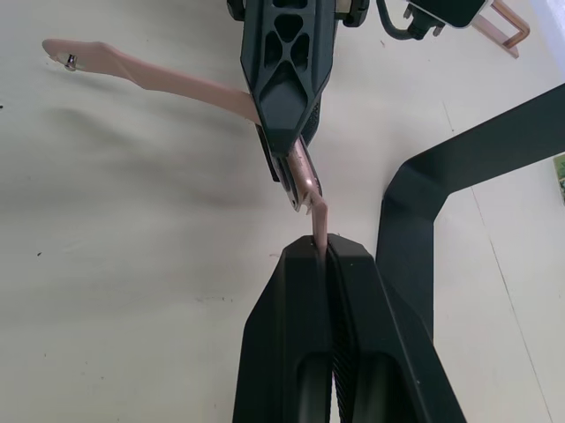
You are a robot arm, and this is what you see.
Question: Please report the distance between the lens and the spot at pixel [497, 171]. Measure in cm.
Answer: 21.3

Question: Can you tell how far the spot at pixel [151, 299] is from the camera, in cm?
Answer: 14.7

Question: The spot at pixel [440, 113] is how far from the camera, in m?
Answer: 0.319

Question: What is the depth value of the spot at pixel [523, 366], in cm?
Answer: 27.2

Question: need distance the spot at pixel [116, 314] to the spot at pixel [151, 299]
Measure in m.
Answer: 0.014

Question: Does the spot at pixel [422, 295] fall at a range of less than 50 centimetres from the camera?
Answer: yes

